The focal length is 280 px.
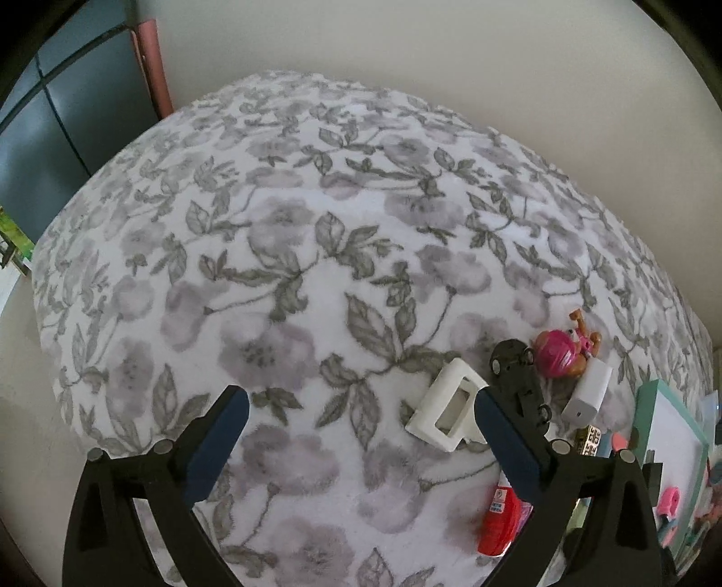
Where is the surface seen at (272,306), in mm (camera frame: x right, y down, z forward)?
(-64, -3, 197)

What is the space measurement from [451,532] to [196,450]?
0.168 meters

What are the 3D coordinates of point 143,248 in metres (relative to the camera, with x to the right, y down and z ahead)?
(-0.224, -0.065, 0.218)

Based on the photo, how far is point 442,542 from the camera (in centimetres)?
13.1

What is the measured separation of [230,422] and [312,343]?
0.331 feet

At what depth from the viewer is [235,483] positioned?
0.143m

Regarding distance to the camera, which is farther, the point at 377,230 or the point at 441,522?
the point at 377,230

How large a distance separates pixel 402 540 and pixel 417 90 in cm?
60.8

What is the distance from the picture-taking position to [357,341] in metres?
0.189

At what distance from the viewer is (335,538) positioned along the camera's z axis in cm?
13.2

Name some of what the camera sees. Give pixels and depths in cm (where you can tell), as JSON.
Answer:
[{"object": "dark cabinet", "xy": [53, 122]}, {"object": "black car", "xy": [519, 375], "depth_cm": 16.0}, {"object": "white clip", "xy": [446, 408]}]

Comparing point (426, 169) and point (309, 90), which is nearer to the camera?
point (426, 169)

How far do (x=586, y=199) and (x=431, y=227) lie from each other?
30.3 cm

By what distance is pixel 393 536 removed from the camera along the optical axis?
0.439 ft

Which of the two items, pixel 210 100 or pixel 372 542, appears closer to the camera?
pixel 372 542

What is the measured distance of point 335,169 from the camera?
0.267m

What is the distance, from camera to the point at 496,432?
0.278 feet

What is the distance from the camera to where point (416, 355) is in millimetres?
186
